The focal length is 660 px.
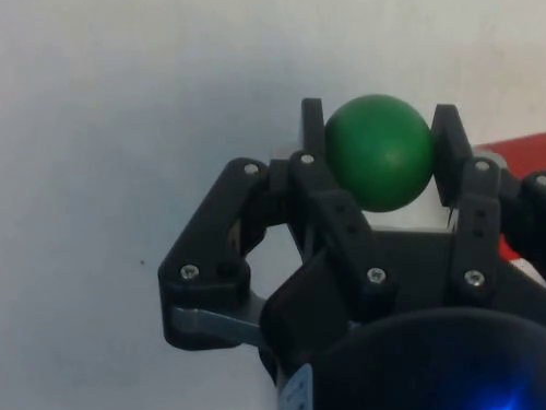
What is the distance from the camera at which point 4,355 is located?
454 mm

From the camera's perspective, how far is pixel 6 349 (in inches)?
17.75

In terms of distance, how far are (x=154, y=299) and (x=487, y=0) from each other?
0.263m

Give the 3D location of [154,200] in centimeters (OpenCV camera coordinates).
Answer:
(-6.9, -0.2, 39.2)

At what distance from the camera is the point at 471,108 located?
1.186 feet

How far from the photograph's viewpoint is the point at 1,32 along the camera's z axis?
0.342 metres

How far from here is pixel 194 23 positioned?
0.339 m

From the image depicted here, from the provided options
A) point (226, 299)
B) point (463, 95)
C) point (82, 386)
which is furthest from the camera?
point (82, 386)

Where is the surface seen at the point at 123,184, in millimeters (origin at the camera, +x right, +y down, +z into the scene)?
(-85, -12, 386)

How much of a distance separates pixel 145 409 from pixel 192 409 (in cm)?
3.3

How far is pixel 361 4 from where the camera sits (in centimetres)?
33.4

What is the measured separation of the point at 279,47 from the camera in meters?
0.345

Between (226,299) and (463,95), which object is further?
(463,95)

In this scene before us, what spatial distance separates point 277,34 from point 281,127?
0.167ft

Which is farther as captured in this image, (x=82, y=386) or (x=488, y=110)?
(x=82, y=386)

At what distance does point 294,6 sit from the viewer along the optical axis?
334 millimetres

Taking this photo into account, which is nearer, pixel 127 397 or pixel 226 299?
pixel 226 299

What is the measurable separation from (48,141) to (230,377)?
20.4cm

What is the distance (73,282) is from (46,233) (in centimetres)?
3.8

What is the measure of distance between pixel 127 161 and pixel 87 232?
56 millimetres

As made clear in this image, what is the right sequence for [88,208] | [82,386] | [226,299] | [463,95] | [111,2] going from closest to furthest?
[226,299] < [111,2] < [463,95] < [88,208] < [82,386]

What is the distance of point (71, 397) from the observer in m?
0.474

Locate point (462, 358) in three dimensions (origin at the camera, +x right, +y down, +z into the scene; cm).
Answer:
(3.2, 2.6, 11.1)
